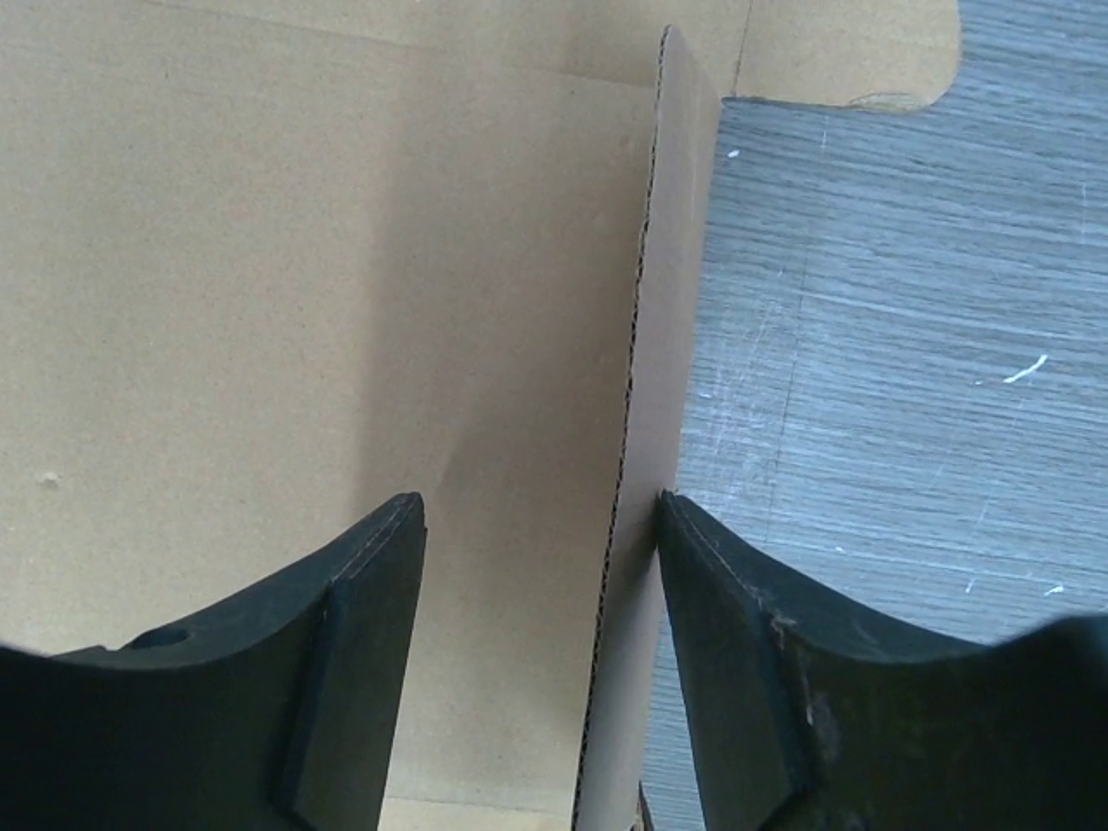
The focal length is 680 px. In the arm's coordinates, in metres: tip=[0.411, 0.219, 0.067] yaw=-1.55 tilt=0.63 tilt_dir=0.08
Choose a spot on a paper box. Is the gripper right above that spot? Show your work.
Paper box: at (333, 251)
Spot straight below the gripper: (544, 443)
Gap right in the picture ≈ -0.056 m
Gap up in the picture ≈ 0.054 m
Picture right, in the arm's axes = (cos(yaw), sin(yaw)) = (cos(-1.55), sin(-1.55)) = (0.021, -1.000)
Picture up, in the arm's axes = (-sin(yaw), cos(yaw)) = (1.000, 0.021)
Move = gap right * picture right + gap up * picture up = -0.056 * (0.021, -1.000) + 0.054 * (1.000, 0.021) = (0.053, 0.057) m
New position = tip + move = (0.411, 0.219) + (0.053, 0.057) = (0.464, 0.276) m
Distance to move = sqrt(0.053^2 + 0.057^2) = 0.078 m
Lined up (within 0.02 m)? 0.078 >= 0.02, so no
